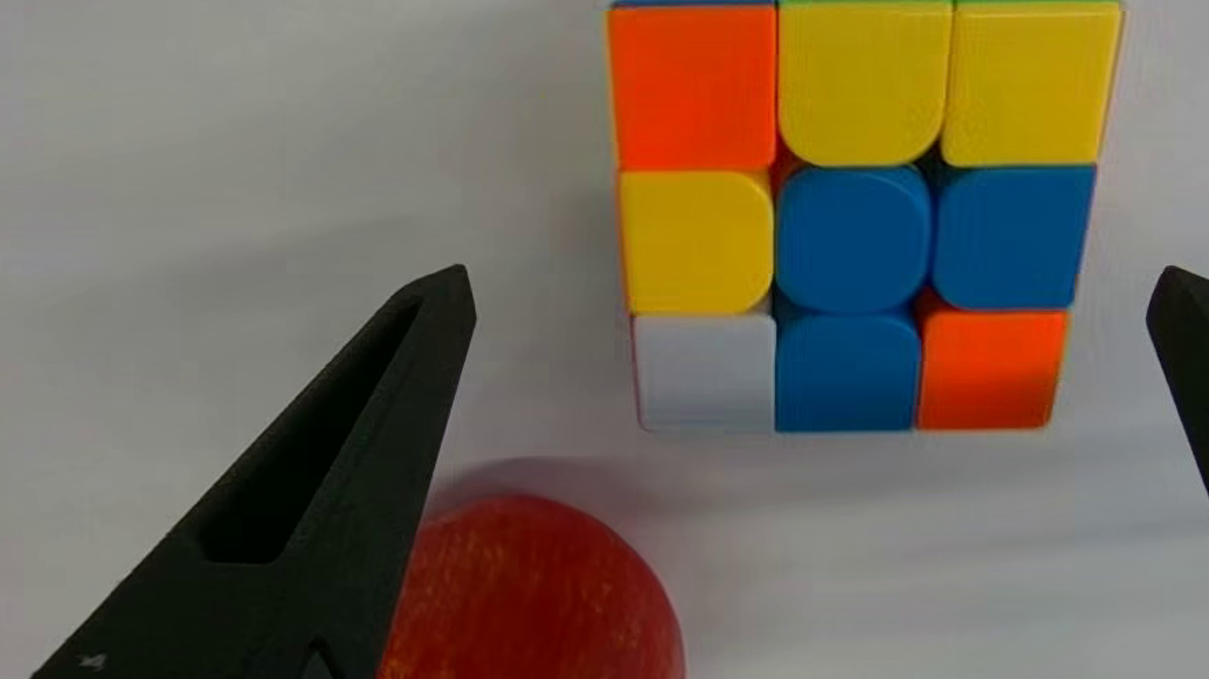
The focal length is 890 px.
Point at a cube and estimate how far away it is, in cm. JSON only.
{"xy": [856, 197], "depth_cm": 13.4}
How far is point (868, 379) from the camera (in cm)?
14.7
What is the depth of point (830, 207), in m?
0.14
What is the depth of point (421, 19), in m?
0.19
